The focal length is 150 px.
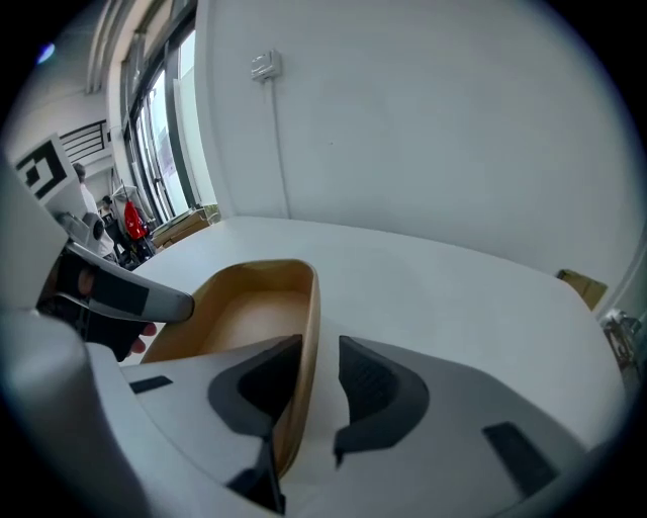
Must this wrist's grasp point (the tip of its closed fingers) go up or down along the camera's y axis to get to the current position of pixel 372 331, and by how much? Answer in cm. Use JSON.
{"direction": "down", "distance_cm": 2.8}

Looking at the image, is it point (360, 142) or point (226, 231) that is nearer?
point (360, 142)

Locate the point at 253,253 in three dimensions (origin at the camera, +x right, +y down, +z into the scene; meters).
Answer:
(-0.148, -0.012, 0.321)

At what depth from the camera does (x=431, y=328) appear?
14.5cm

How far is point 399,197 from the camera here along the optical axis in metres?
0.352

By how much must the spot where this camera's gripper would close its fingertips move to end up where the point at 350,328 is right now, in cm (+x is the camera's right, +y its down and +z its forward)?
(4.1, 2.6, 5.5)

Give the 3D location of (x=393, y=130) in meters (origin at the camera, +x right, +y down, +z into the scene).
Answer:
(0.173, -0.302, 0.274)

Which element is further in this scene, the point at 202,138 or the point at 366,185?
the point at 202,138

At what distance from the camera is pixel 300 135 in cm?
35.9

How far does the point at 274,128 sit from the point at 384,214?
41.7 cm

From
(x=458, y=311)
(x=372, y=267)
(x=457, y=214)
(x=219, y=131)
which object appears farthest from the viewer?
(x=219, y=131)

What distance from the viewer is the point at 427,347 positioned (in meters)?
0.129

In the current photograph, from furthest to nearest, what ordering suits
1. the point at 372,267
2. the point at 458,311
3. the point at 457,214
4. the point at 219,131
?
1. the point at 219,131
2. the point at 457,214
3. the point at 372,267
4. the point at 458,311

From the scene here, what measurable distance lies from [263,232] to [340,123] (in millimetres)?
355

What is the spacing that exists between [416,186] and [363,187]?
0.135 metres

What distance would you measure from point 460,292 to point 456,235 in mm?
257

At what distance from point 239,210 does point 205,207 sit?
1039 millimetres

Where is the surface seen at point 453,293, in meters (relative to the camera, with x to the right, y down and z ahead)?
(0.192, 0.050, 0.175)

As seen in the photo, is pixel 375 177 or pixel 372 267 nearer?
pixel 372 267

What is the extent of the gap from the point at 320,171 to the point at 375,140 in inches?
6.61

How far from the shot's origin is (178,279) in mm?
260

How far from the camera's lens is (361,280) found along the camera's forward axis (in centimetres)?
22.3

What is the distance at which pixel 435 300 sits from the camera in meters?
0.173

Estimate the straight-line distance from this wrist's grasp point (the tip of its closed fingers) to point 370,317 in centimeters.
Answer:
9.5

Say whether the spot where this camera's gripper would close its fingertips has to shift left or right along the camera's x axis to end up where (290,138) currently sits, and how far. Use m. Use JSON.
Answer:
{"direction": "left", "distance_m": 0.079}

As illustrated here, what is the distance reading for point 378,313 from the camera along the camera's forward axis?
17.4 centimetres

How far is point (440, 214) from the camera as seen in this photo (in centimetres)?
32.8
